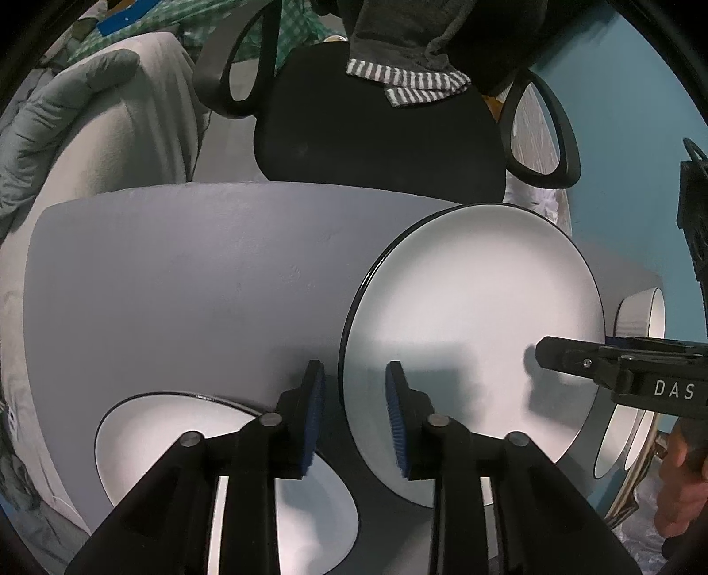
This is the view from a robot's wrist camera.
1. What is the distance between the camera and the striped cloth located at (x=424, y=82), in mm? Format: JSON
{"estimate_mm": 386}
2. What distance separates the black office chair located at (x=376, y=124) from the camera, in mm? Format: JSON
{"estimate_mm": 390}
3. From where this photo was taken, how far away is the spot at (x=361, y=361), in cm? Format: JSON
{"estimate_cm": 12}
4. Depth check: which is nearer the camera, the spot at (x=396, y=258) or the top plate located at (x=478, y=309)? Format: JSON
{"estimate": "spot at (x=396, y=258)"}
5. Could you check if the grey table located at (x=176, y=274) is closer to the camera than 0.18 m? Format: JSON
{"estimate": true}
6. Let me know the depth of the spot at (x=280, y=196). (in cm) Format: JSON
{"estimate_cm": 14}
